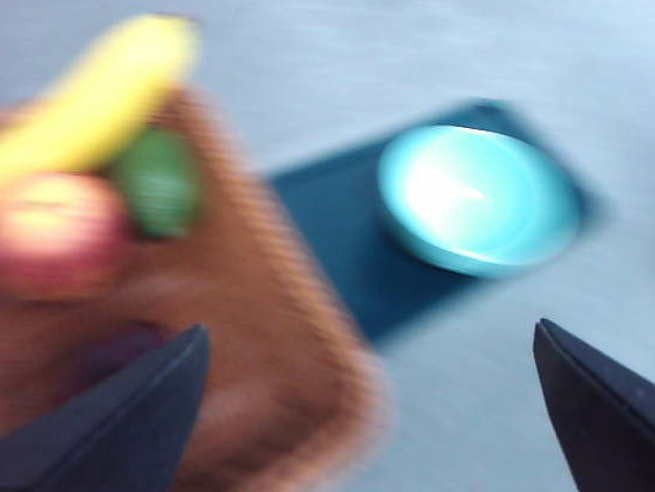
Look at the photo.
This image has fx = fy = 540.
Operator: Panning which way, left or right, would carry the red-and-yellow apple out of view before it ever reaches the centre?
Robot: right
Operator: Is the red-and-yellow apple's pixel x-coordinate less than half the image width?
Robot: yes
